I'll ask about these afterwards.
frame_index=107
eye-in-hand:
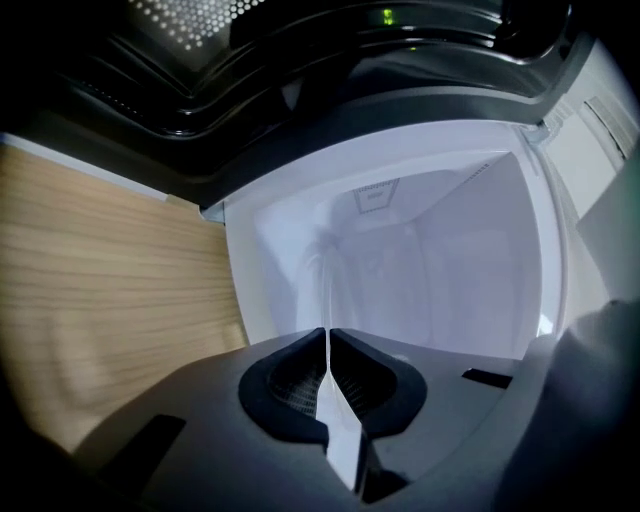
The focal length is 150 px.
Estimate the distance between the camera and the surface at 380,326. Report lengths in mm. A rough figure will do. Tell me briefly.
About 322 millimetres from the camera.

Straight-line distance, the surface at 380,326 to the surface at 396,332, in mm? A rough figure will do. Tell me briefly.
Estimated: 44 millimetres.

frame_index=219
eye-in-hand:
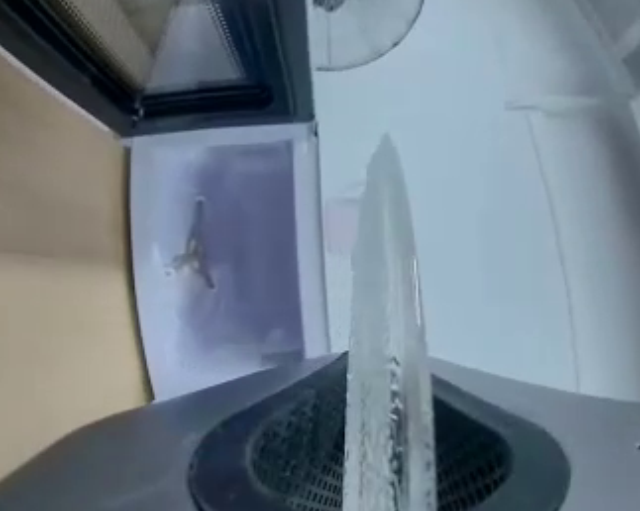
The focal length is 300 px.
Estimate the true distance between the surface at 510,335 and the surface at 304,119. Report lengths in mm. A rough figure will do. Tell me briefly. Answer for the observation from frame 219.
Roughly 1352 millimetres in a straight line.

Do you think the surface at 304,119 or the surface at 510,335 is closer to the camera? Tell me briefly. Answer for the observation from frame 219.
the surface at 304,119

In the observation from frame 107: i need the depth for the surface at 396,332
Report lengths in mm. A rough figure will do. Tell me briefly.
That's 315 millimetres.

